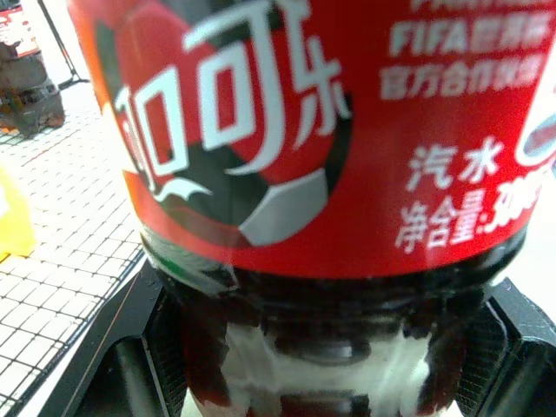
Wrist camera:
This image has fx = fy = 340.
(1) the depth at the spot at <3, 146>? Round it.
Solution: That's 12 inches.
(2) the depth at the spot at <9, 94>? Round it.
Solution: That's 11 inches.
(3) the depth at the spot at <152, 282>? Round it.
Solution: That's 3 inches.
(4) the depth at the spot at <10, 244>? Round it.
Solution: That's 8 inches.
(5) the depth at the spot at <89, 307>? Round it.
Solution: That's 7 inches.
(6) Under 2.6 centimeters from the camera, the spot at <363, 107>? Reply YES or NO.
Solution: NO
